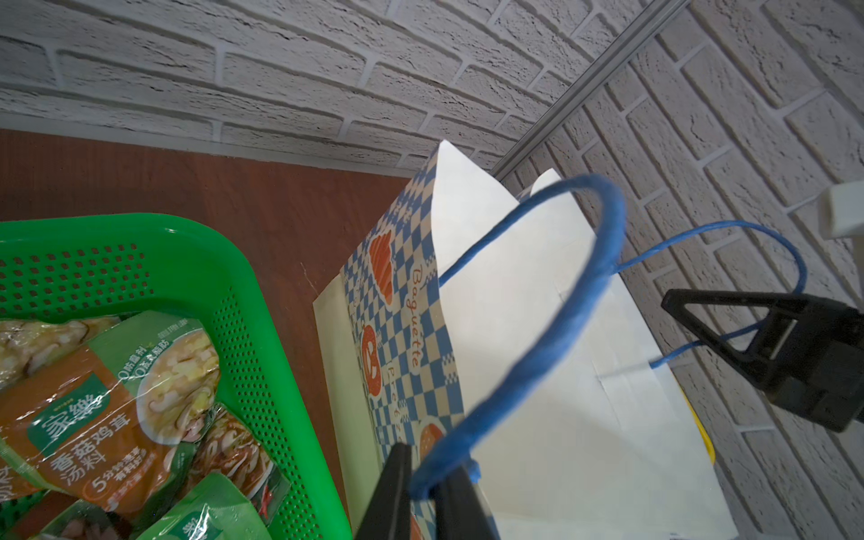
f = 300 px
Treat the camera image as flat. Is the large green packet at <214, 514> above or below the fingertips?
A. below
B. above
A
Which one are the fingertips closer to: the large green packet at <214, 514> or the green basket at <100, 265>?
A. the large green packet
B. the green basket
A
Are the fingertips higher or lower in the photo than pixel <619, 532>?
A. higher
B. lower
A
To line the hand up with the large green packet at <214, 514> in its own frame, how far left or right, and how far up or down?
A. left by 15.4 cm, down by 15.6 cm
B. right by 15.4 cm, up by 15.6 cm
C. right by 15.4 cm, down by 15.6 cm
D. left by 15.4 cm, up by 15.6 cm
A
